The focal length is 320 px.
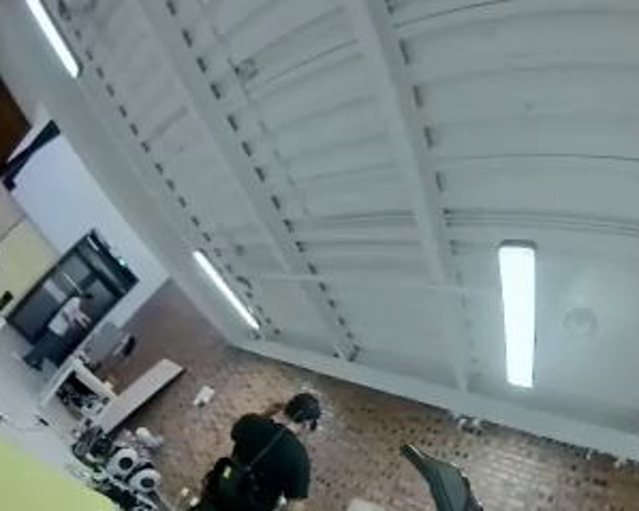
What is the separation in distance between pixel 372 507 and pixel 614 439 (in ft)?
6.874

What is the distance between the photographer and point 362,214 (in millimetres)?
2487

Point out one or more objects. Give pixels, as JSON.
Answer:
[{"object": "ribbed ceiling", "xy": [539, 7]}]

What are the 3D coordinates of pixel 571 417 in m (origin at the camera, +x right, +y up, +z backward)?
(2.115, -1.235, -1.954)

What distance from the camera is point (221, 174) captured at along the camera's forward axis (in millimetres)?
3188

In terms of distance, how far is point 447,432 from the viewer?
7.825ft

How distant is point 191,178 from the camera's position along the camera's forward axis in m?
3.538

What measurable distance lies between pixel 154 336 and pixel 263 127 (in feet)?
19.864

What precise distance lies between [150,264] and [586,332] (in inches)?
397.19

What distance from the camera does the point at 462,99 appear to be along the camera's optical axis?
1.602 meters

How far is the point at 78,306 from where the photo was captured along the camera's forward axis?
25.804ft

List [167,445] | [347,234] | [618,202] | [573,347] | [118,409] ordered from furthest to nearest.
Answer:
[118,409]
[167,445]
[347,234]
[573,347]
[618,202]

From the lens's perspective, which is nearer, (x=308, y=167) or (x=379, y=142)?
(x=379, y=142)

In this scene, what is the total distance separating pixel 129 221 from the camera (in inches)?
166.51

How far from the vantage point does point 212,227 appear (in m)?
3.946

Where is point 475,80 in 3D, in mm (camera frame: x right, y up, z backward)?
(718, 912, -1505)

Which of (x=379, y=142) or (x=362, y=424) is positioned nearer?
(x=379, y=142)

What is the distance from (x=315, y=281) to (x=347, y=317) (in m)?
0.603
